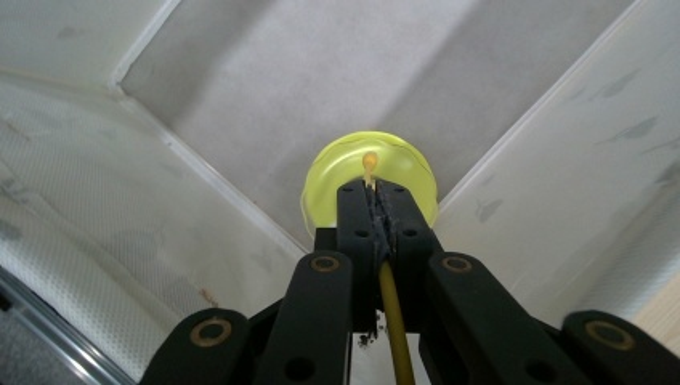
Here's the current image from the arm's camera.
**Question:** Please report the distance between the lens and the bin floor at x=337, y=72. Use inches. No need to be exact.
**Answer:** 11 inches

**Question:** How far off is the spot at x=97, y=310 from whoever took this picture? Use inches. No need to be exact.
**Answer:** 4 inches

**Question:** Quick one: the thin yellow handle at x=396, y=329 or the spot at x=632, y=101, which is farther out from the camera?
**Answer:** The spot at x=632, y=101

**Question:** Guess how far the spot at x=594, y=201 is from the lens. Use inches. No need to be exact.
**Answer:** 5 inches

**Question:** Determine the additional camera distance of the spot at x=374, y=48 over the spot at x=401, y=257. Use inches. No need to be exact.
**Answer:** 7 inches

